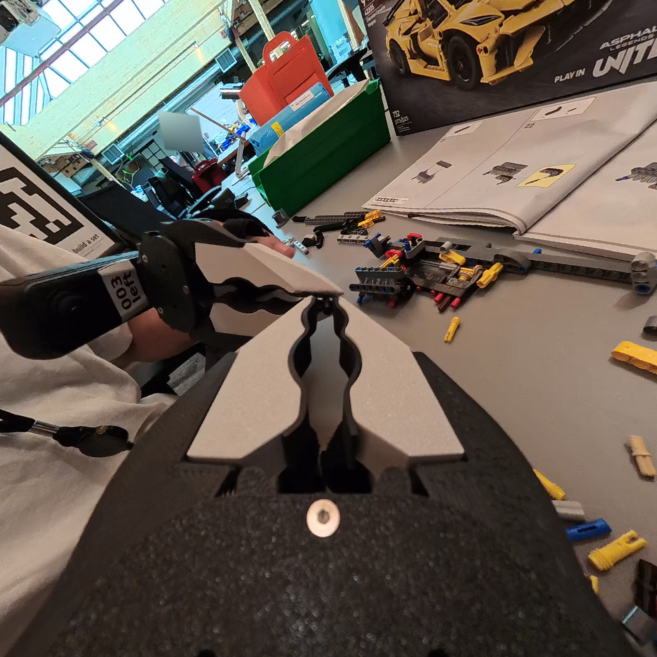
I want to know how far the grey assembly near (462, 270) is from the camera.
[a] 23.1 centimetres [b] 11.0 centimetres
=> a
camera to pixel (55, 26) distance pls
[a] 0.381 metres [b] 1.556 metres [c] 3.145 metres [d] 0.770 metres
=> c
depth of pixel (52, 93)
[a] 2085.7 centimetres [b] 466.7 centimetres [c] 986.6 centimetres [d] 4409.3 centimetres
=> b
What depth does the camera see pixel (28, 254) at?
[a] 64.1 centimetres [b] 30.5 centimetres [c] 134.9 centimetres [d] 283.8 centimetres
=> b
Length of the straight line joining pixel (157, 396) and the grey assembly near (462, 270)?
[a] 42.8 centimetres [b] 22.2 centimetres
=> a
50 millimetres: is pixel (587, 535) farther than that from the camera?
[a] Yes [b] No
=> a
